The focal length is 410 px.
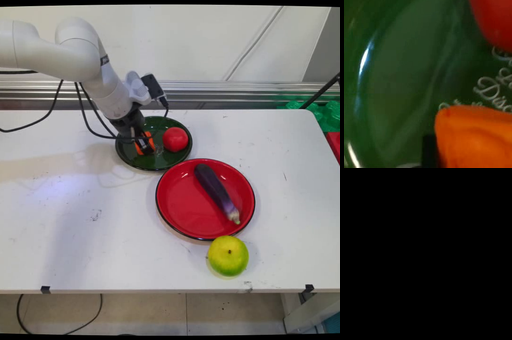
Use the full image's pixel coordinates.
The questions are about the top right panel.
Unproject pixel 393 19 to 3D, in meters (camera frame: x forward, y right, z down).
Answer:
(0.242, -0.020, -0.038)

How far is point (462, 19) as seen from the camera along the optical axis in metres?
0.236

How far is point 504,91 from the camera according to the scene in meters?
0.229

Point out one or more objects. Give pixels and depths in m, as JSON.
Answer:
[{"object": "orange block", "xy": [500, 167], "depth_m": 0.154}]

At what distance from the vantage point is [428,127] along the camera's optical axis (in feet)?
0.773

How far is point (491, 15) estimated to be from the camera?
0.187m

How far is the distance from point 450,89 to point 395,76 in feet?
0.111

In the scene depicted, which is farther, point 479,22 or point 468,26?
point 468,26

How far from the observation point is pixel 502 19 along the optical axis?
183mm

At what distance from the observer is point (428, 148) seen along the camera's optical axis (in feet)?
0.538

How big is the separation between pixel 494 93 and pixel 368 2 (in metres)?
0.090

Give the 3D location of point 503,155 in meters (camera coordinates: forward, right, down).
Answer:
(0.154, 0.028, 0.027)

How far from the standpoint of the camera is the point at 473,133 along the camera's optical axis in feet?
0.516

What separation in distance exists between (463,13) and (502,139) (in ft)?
0.333

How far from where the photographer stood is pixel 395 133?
0.783ft
